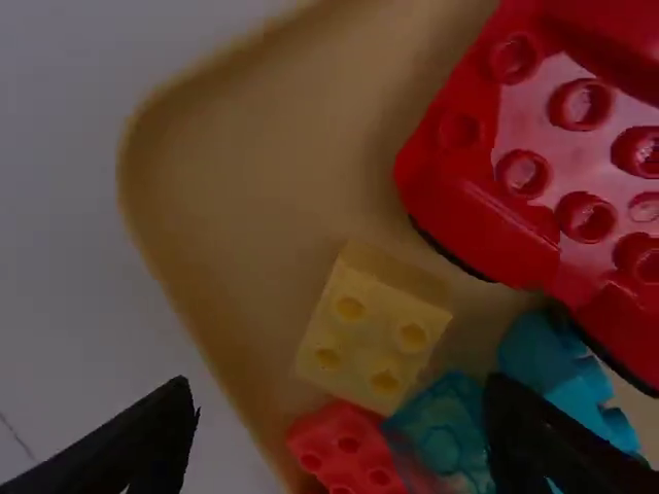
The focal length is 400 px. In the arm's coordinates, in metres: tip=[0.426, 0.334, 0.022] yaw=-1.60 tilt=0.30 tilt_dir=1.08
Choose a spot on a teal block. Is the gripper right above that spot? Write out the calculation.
Teal block: at (442, 431)
Spot straight below the gripper: (358, 352)
Error right in the picture ≈ 0.025 m
Error up in the picture ≈ -0.028 m
Picture right, in the arm's axes = (cos(yaw), sin(yaw)) = (cos(-1.60), sin(-1.60)) = (-0.029, -1.000)
Picture up, in the arm's axes = (-sin(yaw), cos(yaw)) = (1.000, -0.029)
Move = error right · picture right + error up · picture up = 0.025 · (-0.029, -1.000) + (-0.028) · (1.000, -0.029) = (-0.029, -0.024) m
Target = tip + move = (0.426, 0.334) + (-0.029, -0.024) = (0.397, 0.310) m
Length of the move = √((-0.029)² + (-0.024)²) = 0.038 m
Lined up (within 0.02 m)? 0.038 ≥ 0.02, so no
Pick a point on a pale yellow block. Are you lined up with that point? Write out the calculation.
Pale yellow block: at (365, 329)
Spot straight below the gripper: (358, 352)
Error right in the picture ≈ 0.002 m
Error up in the picture ≈ 0.008 m
Picture right, in the arm's axes = (cos(yaw), sin(yaw)) = (cos(-1.60), sin(-1.60)) = (-0.029, -1.000)
Picture up, in the arm's axes = (-sin(yaw), cos(yaw)) = (1.000, -0.029)
Move = error right · picture right + error up · picture up = 0.002 · (-0.029, -1.000) + 0.008 · (1.000, -0.029) = (0.008, -0.002) m
Target = tip + move = (0.426, 0.334) + (0.008, -0.002) = (0.434, 0.332) m
Length of the move = √(0.008² + (-0.002)²) = 0.008 m
Lined up (within 0.02 m)? 0.008 < 0.02, so yes
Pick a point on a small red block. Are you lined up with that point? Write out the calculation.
Small red block: at (344, 448)
Spot straight below the gripper: (358, 352)
Error right in the picture ≈ -0.006 m
Error up in the picture ≈ -0.041 m
Picture right, in the arm's axes = (cos(yaw), sin(yaw)) = (cos(-1.60), sin(-1.60)) = (-0.029, -1.000)
Picture up, in the arm's axes = (-sin(yaw), cos(yaw)) = (1.000, -0.029)
Move = error right · picture right + error up · picture up = -0.006 · (-0.029, -1.000) + (-0.041) · (1.000, -0.029) = (-0.041, 0.007) m
Target = tip + move = (0.426, 0.334) + (-0.041, 0.007) = (0.385, 0.341) m
Length of the move = √((-0.041)² + 0.007²) = 0.042 m
Lined up (within 0.02 m)? 0.042 ≥ 0.02, so no
